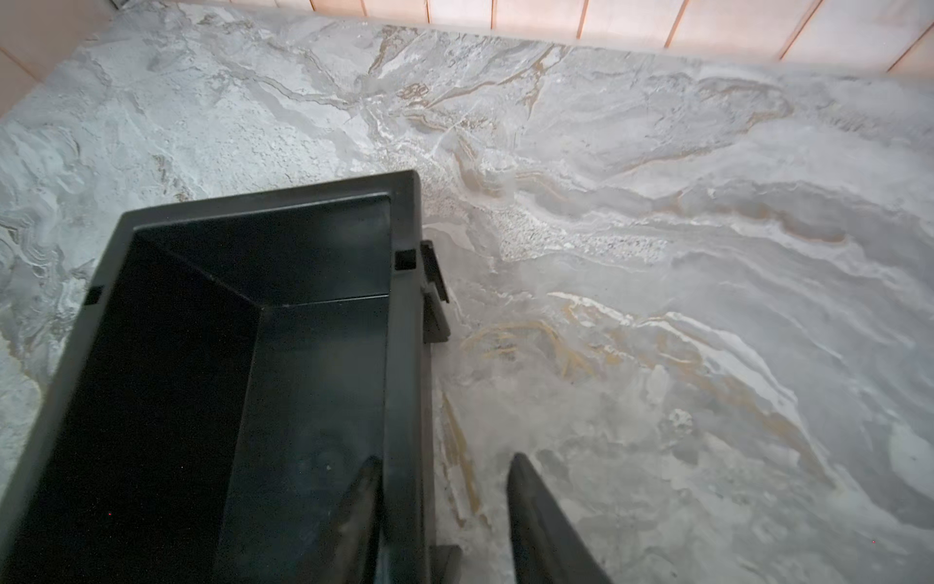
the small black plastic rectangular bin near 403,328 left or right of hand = Left
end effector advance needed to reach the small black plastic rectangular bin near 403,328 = 0.019 m
